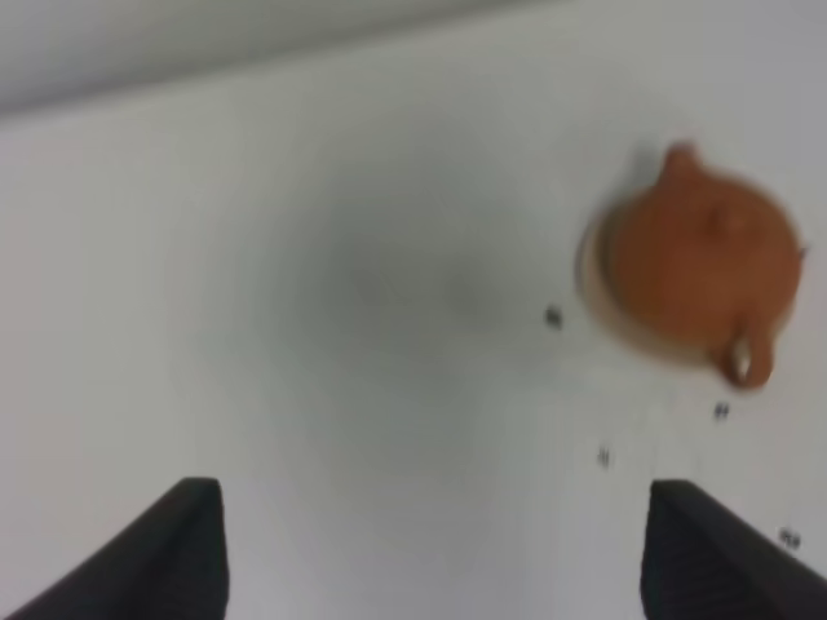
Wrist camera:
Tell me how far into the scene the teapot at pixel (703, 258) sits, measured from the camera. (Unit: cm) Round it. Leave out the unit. 36
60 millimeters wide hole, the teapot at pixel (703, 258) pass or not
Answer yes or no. no
